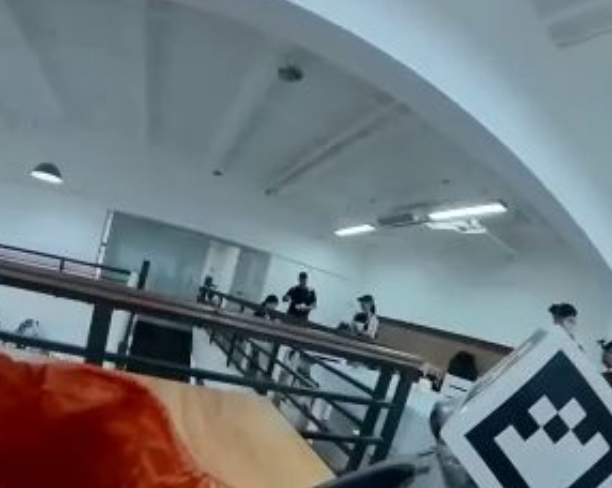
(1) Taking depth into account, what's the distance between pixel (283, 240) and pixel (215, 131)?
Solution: Roughly 8.7ft in a straight line.
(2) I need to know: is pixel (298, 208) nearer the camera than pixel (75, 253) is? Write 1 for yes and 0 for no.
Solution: 0
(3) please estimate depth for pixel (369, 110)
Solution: The depth is 13.4ft.
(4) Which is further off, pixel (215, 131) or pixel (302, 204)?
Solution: Pixel (302, 204), I'd say.
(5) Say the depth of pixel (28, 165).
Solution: 16.8ft.
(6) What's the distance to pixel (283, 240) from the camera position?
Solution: I'd estimate 23.1ft.
